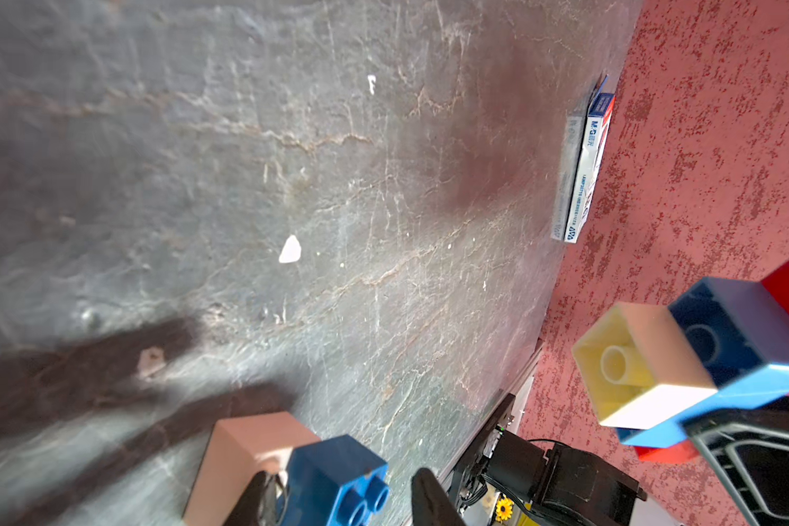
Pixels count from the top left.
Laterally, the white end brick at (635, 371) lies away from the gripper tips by 10.0 cm right.
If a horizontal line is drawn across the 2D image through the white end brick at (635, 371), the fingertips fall below it.
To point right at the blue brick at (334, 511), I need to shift 0.3 cm left and 1.2 cm down.
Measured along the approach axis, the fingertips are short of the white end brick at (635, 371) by 3.4 cm.
